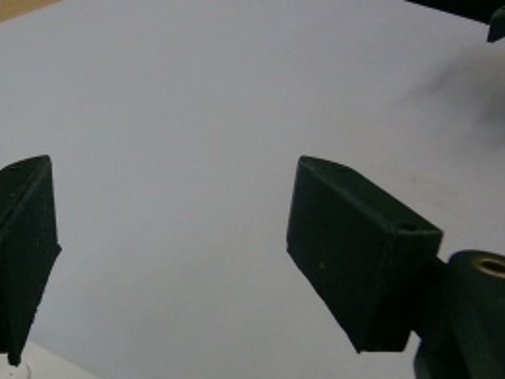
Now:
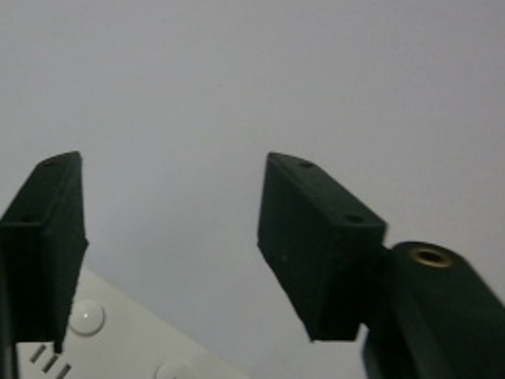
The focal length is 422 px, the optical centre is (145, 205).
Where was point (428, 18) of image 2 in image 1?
[252, 84]
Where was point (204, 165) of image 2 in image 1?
[64, 208]
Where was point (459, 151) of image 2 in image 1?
[272, 181]
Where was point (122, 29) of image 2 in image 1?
[1, 104]
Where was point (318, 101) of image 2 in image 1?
[163, 151]
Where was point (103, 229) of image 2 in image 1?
out of view
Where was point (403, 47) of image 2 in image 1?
[232, 106]
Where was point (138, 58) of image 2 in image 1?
[13, 126]
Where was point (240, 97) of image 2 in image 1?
[99, 152]
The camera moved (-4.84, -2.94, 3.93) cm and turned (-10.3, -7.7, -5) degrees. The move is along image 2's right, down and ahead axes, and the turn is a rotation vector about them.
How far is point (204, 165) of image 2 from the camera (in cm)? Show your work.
Match in image 1: (64, 208)
Lens distortion: small
Corrected for the turn = (64, 208) rotated by (10.3, 7.7, 5) degrees = (124, 127)
Parallax in x = 124 - 204 = -80 px
Pixels from centre = 124 - 145 = -21 px
Depth = (focal length * move right - pixels from centre * move ahead) / parallax = (422 * (-4.84) - (-21) * 3.93) / (-80) = (-2042.48 - (-82.53)) / (-80) = -1959.95 / (-80) = 24.5 cm
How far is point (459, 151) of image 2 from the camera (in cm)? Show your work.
Match in image 1: (272, 181)
Lens distortion: small
Corrected for the turn = (272, 181) rotated by (10.3, 7.7, 5) degrees = (346, 115)
Parallax in x = 346 - 459 = -113 px
Pixels from centre = 346 - 145 = 201 px
Depth = (focal length * move right - pixels from centre * move ahead) / parallax = (422 * (-4.84) - 201 * 3.93) / (-113) = (-2042.48 - 789.93) / (-113) = -2832.41 / (-113) = 25.1 cm
